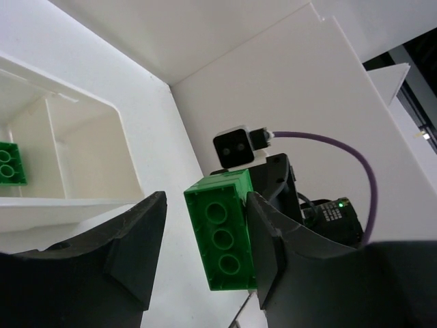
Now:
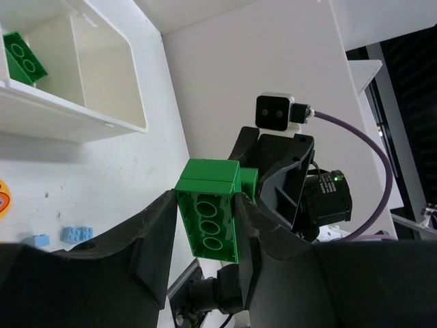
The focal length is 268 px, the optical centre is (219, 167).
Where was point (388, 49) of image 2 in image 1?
[413, 49]
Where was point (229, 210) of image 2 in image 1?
moved
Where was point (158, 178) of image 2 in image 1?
[178, 236]
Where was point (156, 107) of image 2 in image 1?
[170, 160]
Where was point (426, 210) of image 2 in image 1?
out of view
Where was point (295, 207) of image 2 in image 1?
moved
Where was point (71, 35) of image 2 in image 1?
[47, 117]
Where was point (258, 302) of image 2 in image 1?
on the gripper
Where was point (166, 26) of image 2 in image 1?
[174, 77]
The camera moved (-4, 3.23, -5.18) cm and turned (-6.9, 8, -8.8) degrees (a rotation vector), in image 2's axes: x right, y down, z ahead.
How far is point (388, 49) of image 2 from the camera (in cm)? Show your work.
In image 1: (413, 49)
Lens distortion: small
Without the rotation = (413, 49) rotated by (6.9, -8, 8.8) degrees = (386, 49)
Disparity in x = 386 − 388 = -2 px, too small to triangulate
Depth by eye ≈ 353.3 cm
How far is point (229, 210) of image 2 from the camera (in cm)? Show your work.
In image 1: it moved, so can't triangulate
Depth by eye ≈ 14.9 cm
